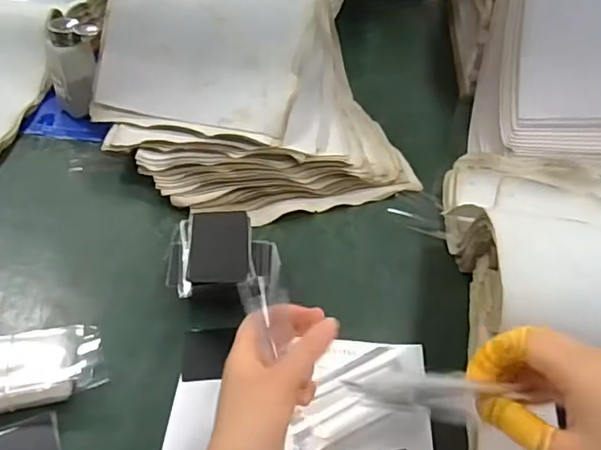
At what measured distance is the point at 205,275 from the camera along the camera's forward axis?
0.493 meters

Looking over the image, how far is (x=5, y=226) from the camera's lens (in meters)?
0.595

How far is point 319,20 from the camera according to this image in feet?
2.358

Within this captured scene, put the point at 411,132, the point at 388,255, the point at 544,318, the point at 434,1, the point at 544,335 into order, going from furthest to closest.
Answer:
the point at 434,1, the point at 411,132, the point at 388,255, the point at 544,318, the point at 544,335

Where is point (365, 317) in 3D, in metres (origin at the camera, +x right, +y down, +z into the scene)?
(0.061, 0.088, 0.541)

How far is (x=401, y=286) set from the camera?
561 mm

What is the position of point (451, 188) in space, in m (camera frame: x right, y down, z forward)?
(0.168, -0.041, 0.643)

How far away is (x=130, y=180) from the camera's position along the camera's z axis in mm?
653

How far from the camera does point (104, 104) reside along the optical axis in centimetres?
70.4

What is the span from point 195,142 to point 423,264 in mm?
298

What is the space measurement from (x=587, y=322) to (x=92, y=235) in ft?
1.529

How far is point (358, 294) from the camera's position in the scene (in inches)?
22.02

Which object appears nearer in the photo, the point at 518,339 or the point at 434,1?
the point at 518,339

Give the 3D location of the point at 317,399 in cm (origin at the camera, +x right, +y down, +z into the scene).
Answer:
(1.3, 14.5, 46.7)

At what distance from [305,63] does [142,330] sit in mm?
397

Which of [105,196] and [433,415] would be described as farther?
[105,196]

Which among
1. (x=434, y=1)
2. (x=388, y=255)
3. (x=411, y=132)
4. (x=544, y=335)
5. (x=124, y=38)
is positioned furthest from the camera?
(x=434, y=1)

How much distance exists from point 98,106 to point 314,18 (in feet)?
0.978

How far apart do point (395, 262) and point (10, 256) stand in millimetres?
397

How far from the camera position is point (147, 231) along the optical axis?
60.7 centimetres

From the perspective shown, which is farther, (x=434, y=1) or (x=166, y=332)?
(x=434, y=1)

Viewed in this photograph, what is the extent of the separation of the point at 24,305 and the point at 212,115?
334mm

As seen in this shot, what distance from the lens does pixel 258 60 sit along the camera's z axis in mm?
706
